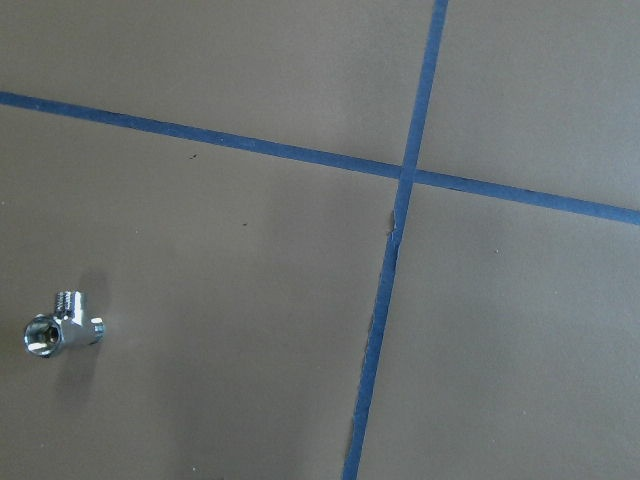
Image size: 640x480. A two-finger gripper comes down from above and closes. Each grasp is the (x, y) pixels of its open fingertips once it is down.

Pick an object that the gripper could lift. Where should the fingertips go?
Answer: [[58, 285], [78, 360]]

